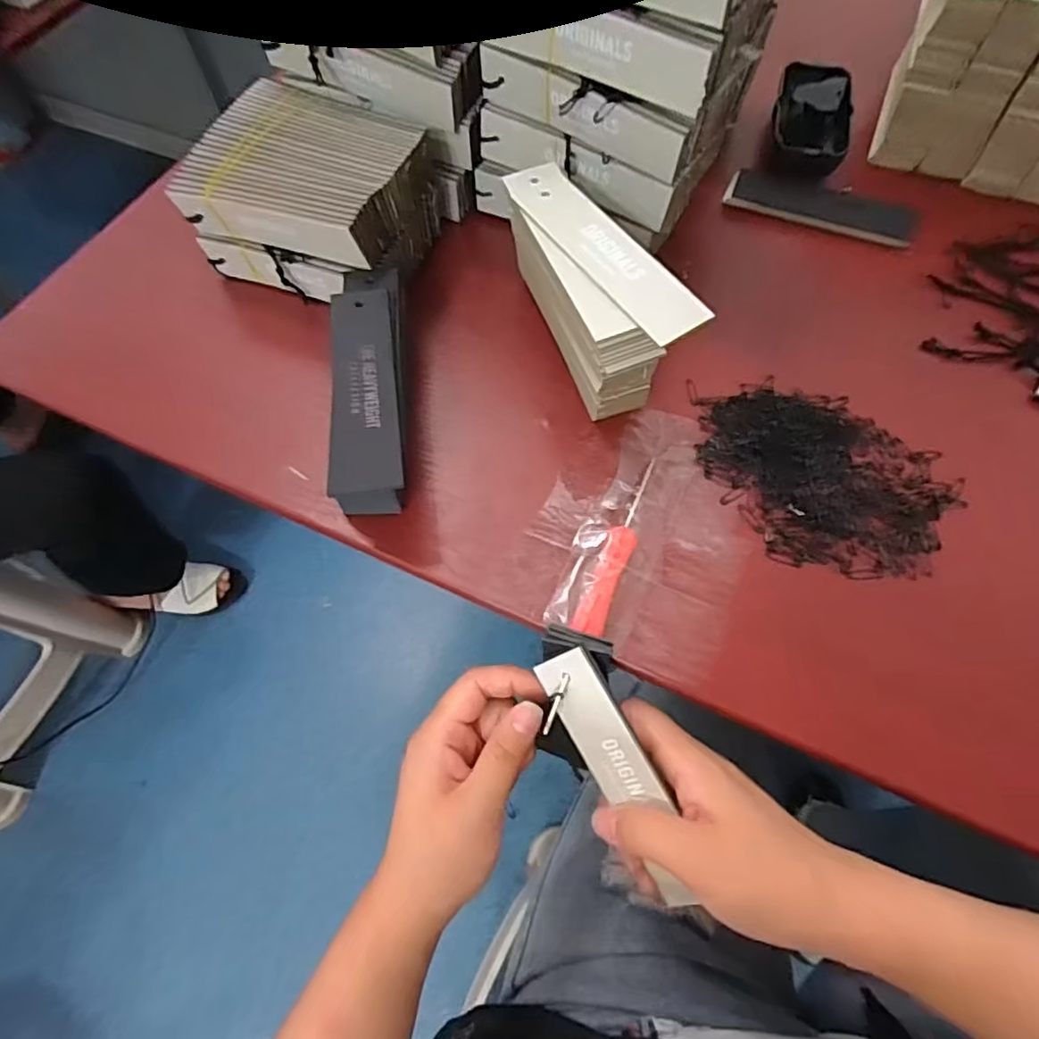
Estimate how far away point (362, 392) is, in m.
0.316
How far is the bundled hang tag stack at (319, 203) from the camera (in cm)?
38.0
